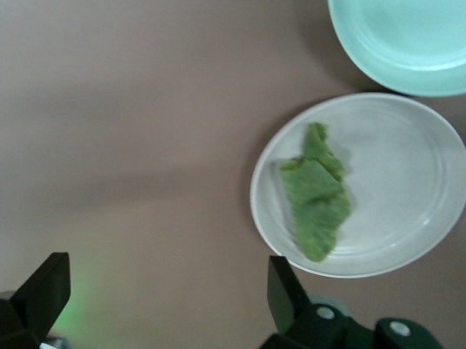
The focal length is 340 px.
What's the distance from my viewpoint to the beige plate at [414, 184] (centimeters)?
The camera is 32.8 centimeters from the beige plate at [414, 184].
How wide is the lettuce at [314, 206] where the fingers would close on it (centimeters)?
Looks like 5.9 centimeters.
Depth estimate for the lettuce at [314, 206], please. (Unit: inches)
It's 12.9 inches away.
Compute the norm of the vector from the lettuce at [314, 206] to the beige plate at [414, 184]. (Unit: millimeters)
I'd say 101 millimeters.
